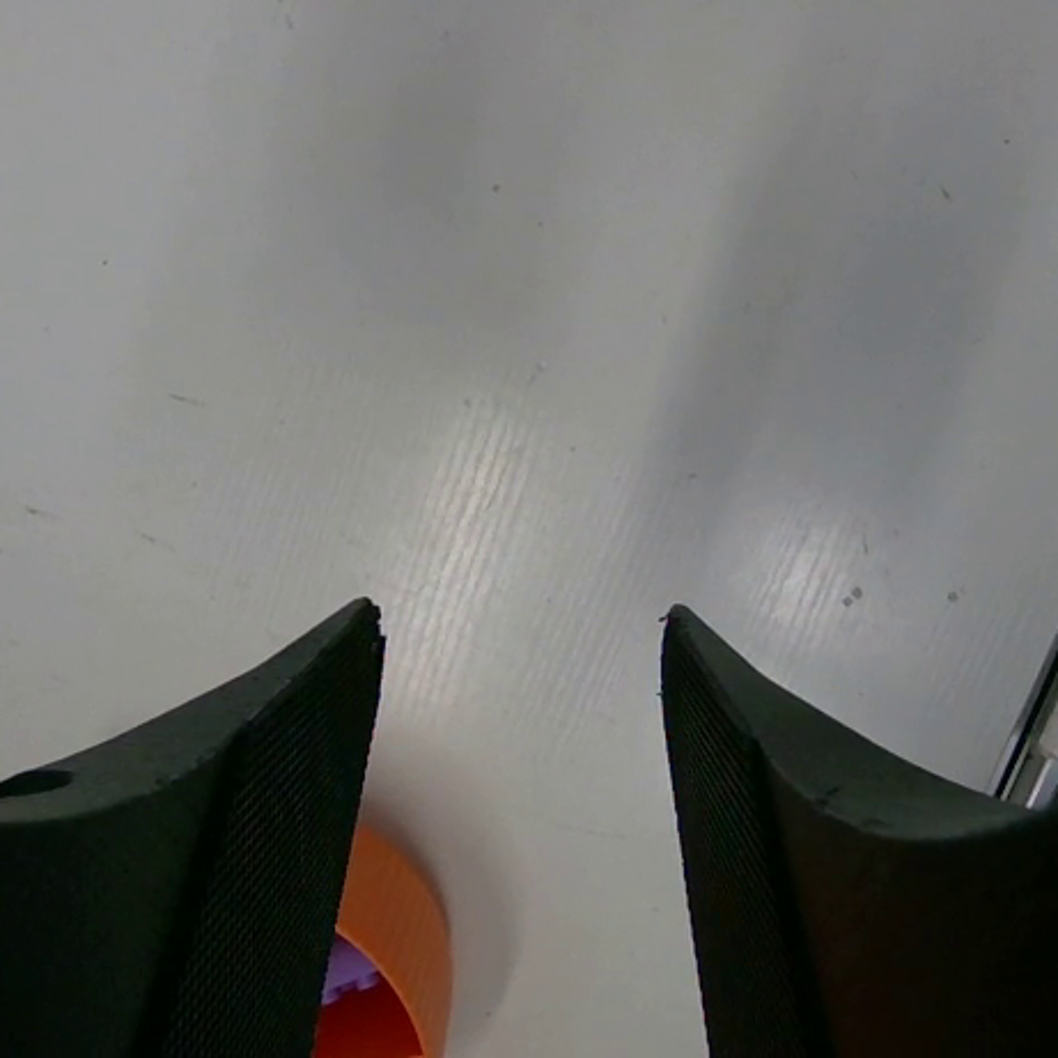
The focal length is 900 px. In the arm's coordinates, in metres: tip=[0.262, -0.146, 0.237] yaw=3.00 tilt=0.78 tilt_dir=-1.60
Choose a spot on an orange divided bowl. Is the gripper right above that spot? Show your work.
Orange divided bowl: at (389, 919)
Going straight down, the gripper lands at: (599, 500)
Offset right in the picture: about -0.072 m
Offset up in the picture: about -0.154 m
Picture right, in the arm's axes = (cos(yaw), sin(yaw)) = (cos(3.00), sin(3.00)) = (-0.990, 0.141)
Picture up, in the arm's axes = (-sin(yaw), cos(yaw)) = (-0.141, -0.990)
Move = offset right * picture right + offset up * picture up = -0.072 * (-0.990, 0.141) + (-0.154) * (-0.141, -0.990) = (0.093, 0.142) m
Goal = tip + move = (0.262, -0.146) + (0.093, 0.142) = (0.355, -0.004) m
Distance to move = sqrt(0.093^2 + 0.142^2) = 0.170 m
Lined up (within 0.02 m)? 0.170 >= 0.02, so no
